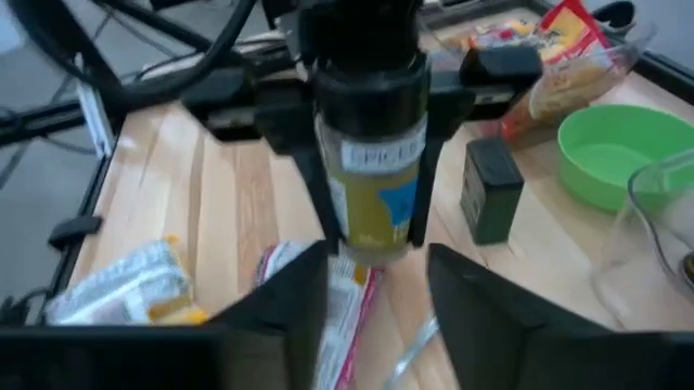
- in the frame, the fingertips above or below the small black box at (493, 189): Below
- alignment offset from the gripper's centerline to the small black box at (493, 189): Right 4.0 inches and down 1.3 inches
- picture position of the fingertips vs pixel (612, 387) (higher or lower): Higher
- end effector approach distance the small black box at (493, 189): 6.3 inches
